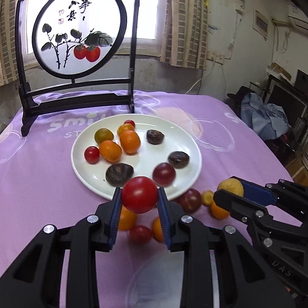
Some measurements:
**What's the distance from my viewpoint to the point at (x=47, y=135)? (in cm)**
It's 30.7 cm away.

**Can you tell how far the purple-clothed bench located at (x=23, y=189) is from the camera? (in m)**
It's about 0.187 m away.

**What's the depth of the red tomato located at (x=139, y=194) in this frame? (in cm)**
10.4 cm, roughly.

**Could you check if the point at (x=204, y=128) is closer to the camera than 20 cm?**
no

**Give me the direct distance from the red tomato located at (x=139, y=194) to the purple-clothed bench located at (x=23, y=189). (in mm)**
Around 254 mm.

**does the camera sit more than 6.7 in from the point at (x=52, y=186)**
yes

